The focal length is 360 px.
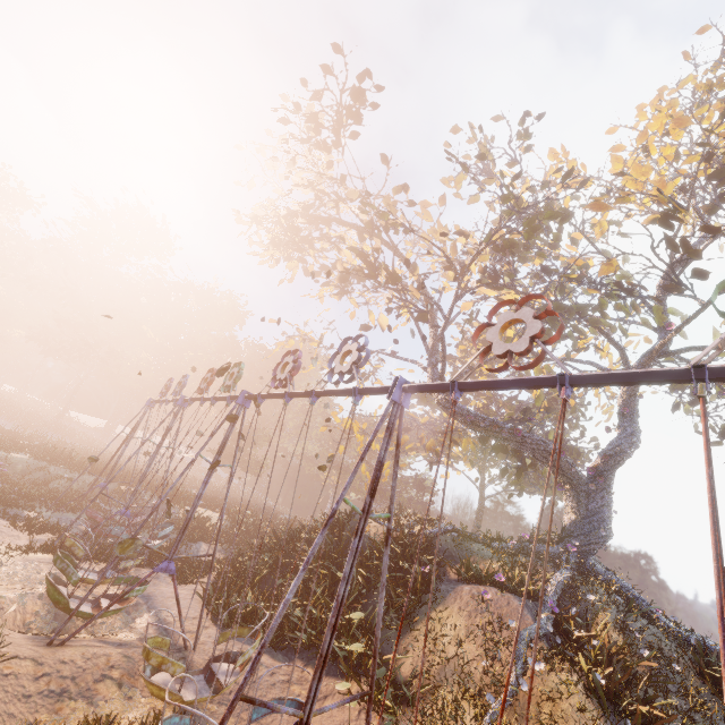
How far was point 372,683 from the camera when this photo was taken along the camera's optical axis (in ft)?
16.0

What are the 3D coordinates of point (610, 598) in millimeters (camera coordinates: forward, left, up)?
(12172, -8311, -7931)

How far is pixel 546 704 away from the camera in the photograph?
7988 millimetres

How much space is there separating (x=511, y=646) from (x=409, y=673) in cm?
280

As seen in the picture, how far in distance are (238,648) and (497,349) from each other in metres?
10.6

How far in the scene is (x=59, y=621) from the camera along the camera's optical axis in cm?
893

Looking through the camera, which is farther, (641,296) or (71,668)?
(641,296)

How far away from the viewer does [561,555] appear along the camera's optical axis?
15188 mm

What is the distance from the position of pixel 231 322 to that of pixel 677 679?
79.4 metres

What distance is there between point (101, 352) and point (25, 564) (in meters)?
66.8

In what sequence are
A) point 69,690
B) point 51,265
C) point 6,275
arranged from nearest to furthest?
point 69,690 → point 6,275 → point 51,265

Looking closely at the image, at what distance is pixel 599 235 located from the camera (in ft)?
72.9

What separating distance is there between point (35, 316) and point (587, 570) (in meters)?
91.7

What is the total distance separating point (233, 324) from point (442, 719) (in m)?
78.0

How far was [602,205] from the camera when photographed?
14320mm

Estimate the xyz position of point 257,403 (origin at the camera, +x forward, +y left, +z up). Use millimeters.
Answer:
(9398, 2717, -1072)

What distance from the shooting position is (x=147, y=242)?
224 ft

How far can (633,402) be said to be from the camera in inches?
720

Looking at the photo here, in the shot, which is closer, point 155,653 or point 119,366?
point 155,653

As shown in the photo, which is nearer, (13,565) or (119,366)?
(13,565)

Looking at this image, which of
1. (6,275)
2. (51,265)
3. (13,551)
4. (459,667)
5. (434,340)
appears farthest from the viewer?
(51,265)

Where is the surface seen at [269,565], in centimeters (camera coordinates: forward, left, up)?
(1439, 371, -807)

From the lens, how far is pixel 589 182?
67.4 ft
